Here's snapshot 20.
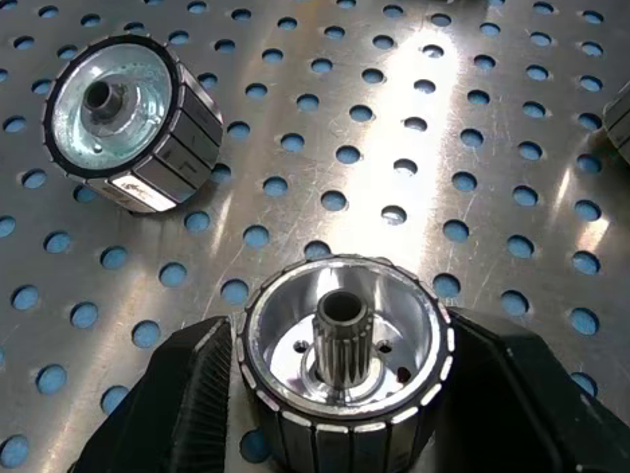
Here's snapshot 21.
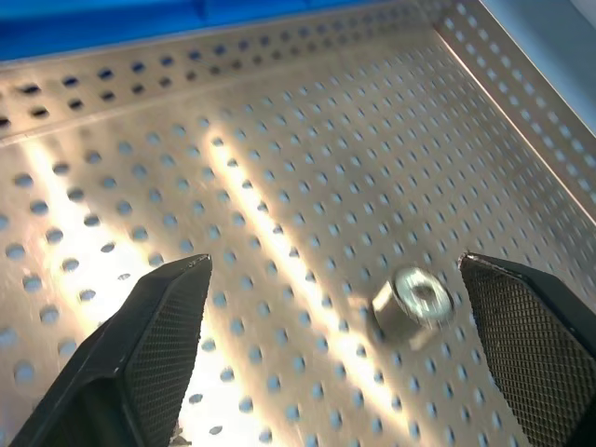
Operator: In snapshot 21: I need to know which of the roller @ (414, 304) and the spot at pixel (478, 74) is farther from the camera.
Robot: Of the roller @ (414, 304) and the spot at pixel (478, 74), the camera is farther from the spot at pixel (478, 74).
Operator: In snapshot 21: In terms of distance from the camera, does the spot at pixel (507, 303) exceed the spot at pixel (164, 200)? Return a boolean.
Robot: False
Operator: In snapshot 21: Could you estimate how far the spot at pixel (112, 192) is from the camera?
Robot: Seen from the camera, the spot at pixel (112, 192) lies at a depth of 18.9 centimetres.
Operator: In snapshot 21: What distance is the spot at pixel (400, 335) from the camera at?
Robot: The spot at pixel (400, 335) lies at roughly 19.9 centimetres from the camera.
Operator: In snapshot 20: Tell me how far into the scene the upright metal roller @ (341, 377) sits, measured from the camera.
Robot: Along the camera's viewing axis, the upright metal roller @ (341, 377) is 8.8 centimetres out.
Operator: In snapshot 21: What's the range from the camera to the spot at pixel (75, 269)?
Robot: The z-distance from the camera to the spot at pixel (75, 269) is 16.8 centimetres.
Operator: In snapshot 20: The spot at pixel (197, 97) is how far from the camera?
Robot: The camera's distance to the spot at pixel (197, 97) comes out to 13.1 centimetres.
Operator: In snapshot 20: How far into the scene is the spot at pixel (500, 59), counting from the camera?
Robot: The z-distance from the camera to the spot at pixel (500, 59) is 17.3 centimetres.
